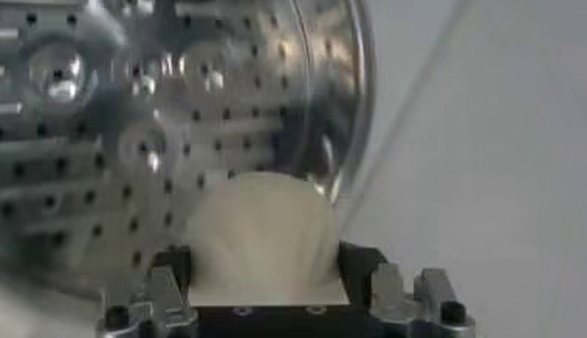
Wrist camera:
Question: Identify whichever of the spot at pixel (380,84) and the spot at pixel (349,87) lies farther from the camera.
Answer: I'd go with the spot at pixel (380,84).

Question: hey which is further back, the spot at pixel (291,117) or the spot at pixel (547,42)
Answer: That's the spot at pixel (547,42).

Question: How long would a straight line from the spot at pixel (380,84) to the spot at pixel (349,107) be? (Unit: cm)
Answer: Approximately 29.6 cm.

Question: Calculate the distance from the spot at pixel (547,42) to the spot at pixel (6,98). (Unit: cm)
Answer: About 55.7 cm, straight-line.

